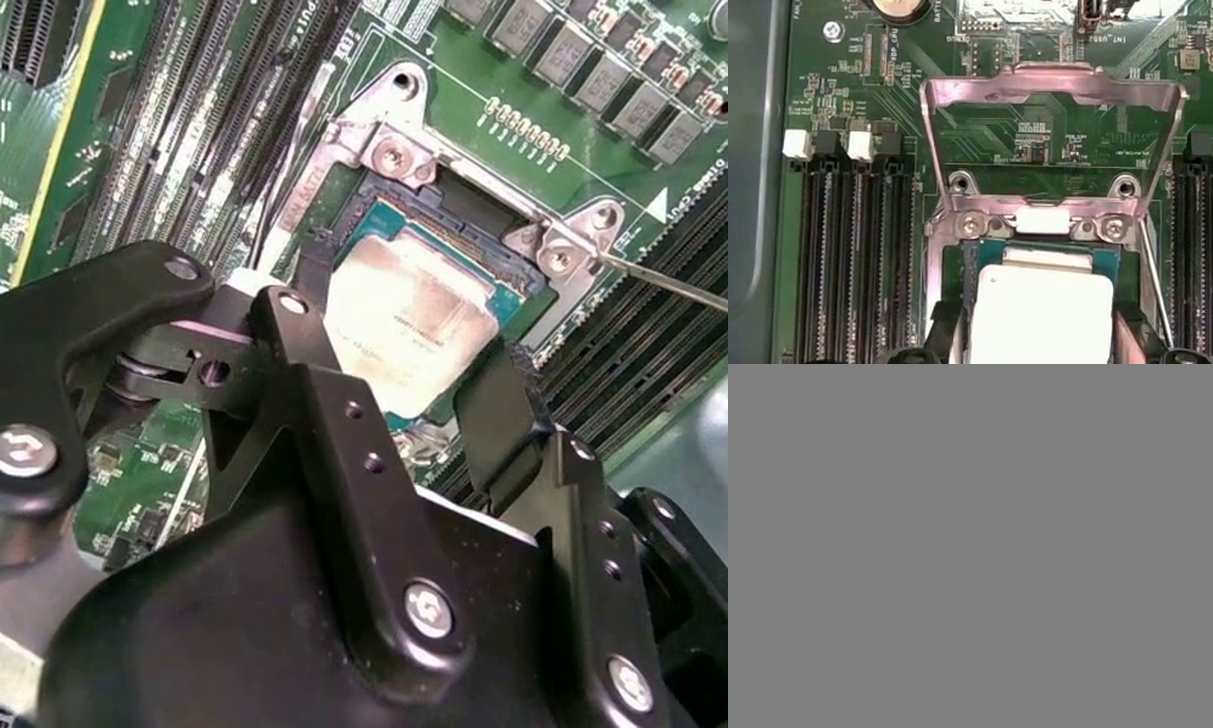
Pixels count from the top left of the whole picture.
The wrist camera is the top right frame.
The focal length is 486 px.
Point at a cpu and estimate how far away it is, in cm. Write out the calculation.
Position in the image: (1043, 331)
Edges: (970, 331), (1109, 343)
Apparent span = sqrt((1109 - 970)**2 + (343 - 331)**2) = 140 px
Actual span ~ 4.2 cm
Distance = focal length * actual span / apparent span = 486 * 4.2 / 140 = 14.6 cm
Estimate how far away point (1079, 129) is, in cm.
16.5
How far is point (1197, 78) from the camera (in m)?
0.165
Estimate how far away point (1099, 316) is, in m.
0.145
